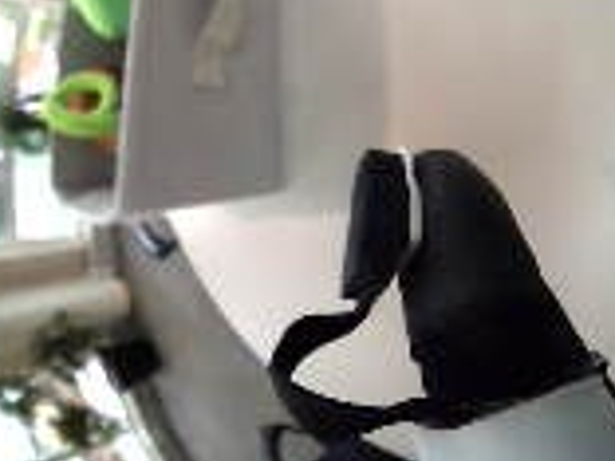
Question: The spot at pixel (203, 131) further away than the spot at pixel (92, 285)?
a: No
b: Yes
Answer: a

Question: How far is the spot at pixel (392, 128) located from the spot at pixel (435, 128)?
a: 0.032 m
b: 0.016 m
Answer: a

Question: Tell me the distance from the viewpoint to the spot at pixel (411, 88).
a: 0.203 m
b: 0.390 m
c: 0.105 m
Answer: a

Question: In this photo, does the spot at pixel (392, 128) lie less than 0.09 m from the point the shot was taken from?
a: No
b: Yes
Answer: a

